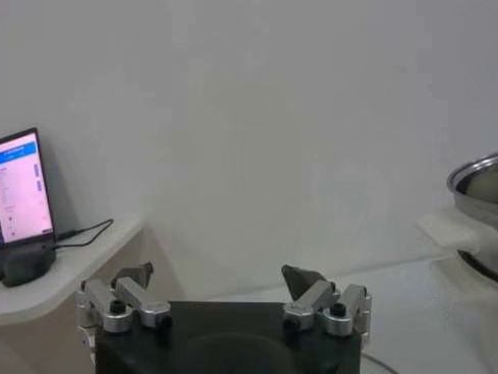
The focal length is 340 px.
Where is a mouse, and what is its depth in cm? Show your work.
Location: (26, 265)
Edge pixels: (3, 273), (55, 256)
Size in the image = √((55 − 3)² + (273 − 256)²) = 55 px
Physical size ≈ 8.1 cm
Distance = focal length × physical size / size in the image = 340 × 8.1 / 55 = 50.1 cm
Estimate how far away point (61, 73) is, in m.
0.70
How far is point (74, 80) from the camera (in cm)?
69.3
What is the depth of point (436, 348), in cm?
40.8
